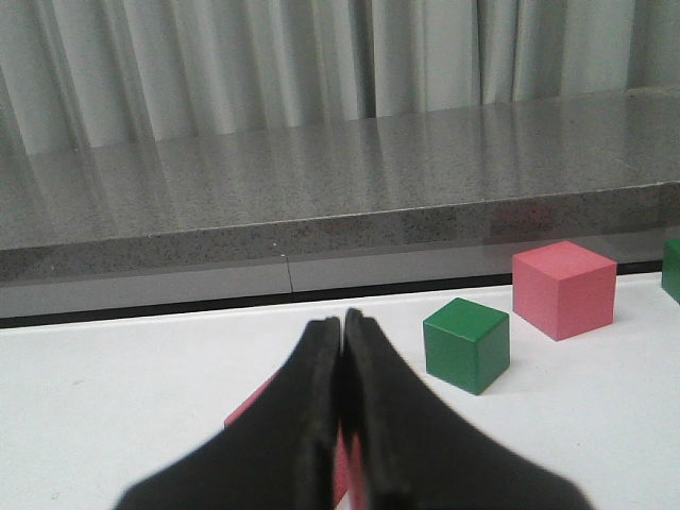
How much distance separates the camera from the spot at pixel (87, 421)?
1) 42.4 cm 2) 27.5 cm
1
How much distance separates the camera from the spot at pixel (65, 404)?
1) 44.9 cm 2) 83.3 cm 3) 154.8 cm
1
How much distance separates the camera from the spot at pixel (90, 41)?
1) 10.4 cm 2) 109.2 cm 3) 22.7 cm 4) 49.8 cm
2
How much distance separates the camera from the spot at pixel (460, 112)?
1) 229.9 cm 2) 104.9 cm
2
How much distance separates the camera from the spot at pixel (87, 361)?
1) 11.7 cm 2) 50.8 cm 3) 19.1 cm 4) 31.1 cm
2
